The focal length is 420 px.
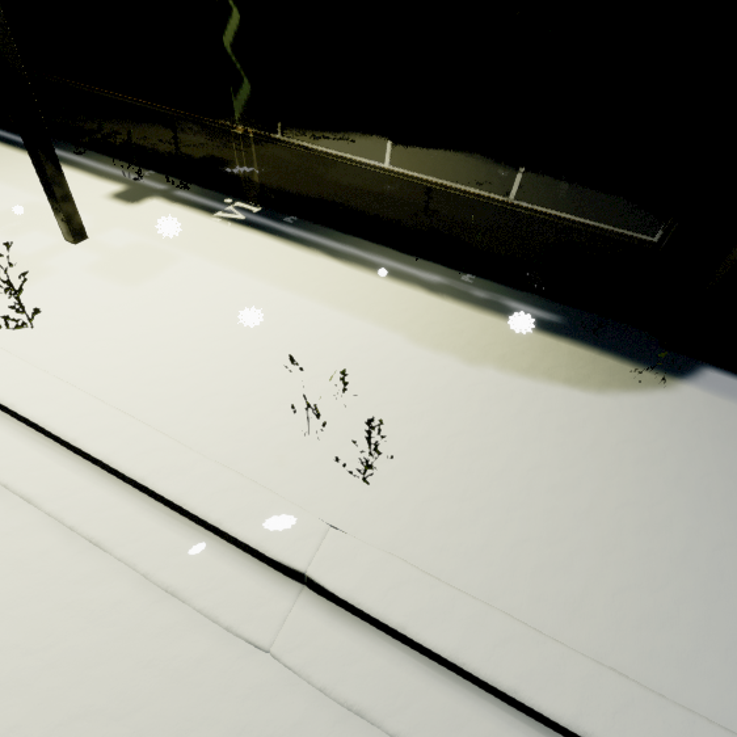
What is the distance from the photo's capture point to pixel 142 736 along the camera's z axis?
2.20 metres

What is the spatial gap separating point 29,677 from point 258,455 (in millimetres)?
1671

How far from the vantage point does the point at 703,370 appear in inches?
173

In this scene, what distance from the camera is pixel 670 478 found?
3409 mm

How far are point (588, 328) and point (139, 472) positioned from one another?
14.9ft

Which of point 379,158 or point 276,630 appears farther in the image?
point 379,158

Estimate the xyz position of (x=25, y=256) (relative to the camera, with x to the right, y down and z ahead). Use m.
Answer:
(-3.76, -1.24, 4.48)

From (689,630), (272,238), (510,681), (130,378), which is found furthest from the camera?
(272,238)

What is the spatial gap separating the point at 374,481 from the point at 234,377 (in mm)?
1519

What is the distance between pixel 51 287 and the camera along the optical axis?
4173 mm

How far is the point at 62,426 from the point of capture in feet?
9.99

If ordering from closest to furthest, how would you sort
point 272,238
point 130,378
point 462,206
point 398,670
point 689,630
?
point 398,670, point 689,630, point 130,378, point 462,206, point 272,238

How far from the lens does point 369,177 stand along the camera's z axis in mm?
4984

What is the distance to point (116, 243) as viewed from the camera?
4.84 m

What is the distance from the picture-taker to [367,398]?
142 inches

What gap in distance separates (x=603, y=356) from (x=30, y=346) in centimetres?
542

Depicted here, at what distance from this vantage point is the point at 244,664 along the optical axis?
96.7 inches

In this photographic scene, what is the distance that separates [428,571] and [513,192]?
3860 mm

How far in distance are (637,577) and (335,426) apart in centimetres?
228

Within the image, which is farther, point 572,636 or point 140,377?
point 140,377

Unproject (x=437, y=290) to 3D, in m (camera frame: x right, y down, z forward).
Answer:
(0.80, -0.93, 4.90)

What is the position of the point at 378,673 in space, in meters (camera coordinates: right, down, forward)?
(0.05, 1.73, 2.45)
